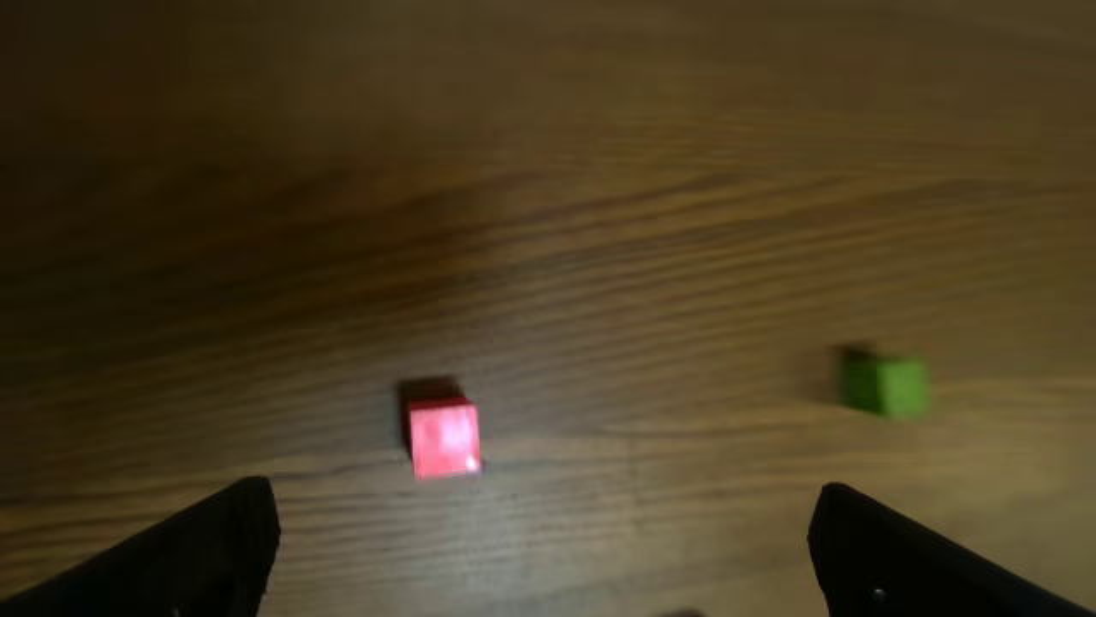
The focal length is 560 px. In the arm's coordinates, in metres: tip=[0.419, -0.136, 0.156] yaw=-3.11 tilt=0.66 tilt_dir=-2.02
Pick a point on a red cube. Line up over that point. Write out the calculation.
Red cube: at (442, 420)
Going straight down, the gripper lands at: (443, 431)
Gap right in the image ≈ -0.001 m
Gap up in the image ≈ 0.004 m
Image right, in the arm's axes = (cos(yaw), sin(yaw)) = (cos(-3.11), sin(-3.11)) = (-1.000, -0.032)
Image up, in the arm's axes = (-sin(yaw), cos(yaw)) = (0.032, -1.000)
Move = gap right * image right + gap up * image up = -0.001 * (-1.000, -0.032) + 0.004 * (0.032, -1.000) = (0.001, -0.004) m
Target = tip + move = (0.419, -0.136) + (0.001, -0.004) = (0.420, -0.140) m
Distance to move = sqrt(0.001^2 + (-0.004)^2) = 0.004 m
Already lined up (within 0.02 m)? 0.004 < 0.02, so yes
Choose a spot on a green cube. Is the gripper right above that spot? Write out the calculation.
Green cube: at (884, 388)
Going straight down, the gripper lands at: (443, 431)
Gap right in the image ≈ 0.229 m
Gap up in the image ≈ 0.019 m
Image right, in the arm's axes = (cos(yaw), sin(yaw)) = (cos(-3.11), sin(-3.11)) = (-1.000, -0.032)
Image up, in the arm's axes = (-sin(yaw), cos(yaw)) = (0.032, -1.000)
Move = gap right * image right + gap up * image up = 0.229 * (-1.000, -0.032) + 0.019 * (0.032, -1.000) = (-0.228, -0.026) m
Target = tip + move = (0.419, -0.136) + (-0.228, -0.026) = (0.191, -0.162) m
Distance to move = sqrt((-0.228)^2 + (-0.026)^2) = 0.229 m
Lined up (within 0.02 m)? 0.229 >= 0.02, so no
